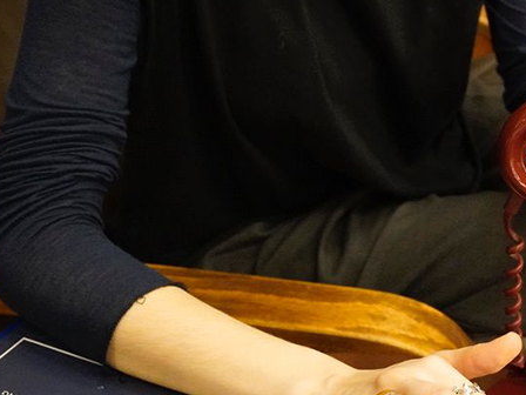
Operator: Compare the depth of the spot at (213, 363) and the spot at (168, 82); which is closer to the camera?
Robot: the spot at (213, 363)
Operator: Which is nearest the camera out of the spot at (209, 99) and the spot at (116, 295)?
Robot: the spot at (116, 295)
Operator: Could you work out the distance between the spot at (209, 99) and the coiled telephone cord @ (514, 274)?
Robot: about 25.9 centimetres
Operator: how far away is the spot at (213, 363) from the spot at (168, 82)
Robot: about 25.8 centimetres
